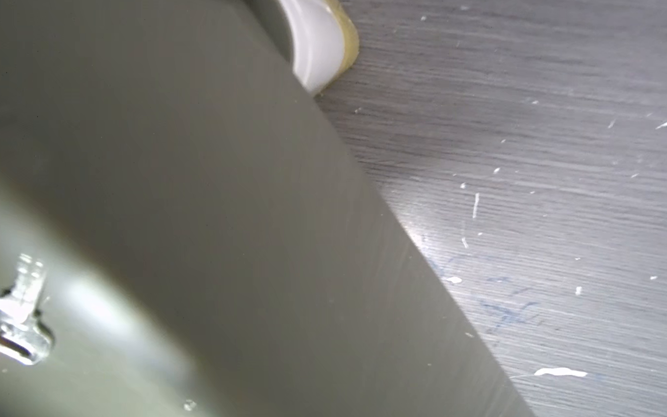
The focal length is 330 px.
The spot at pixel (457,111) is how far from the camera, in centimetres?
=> Around 19.5 centimetres.
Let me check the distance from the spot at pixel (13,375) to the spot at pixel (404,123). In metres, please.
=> Around 0.210 metres.
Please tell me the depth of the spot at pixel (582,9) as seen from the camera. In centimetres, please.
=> Around 16.5 centimetres.
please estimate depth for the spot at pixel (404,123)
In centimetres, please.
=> Around 20.4 centimetres.
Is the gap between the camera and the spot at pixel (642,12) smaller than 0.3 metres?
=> Yep.
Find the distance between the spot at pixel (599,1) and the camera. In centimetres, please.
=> Around 16.3 centimetres.
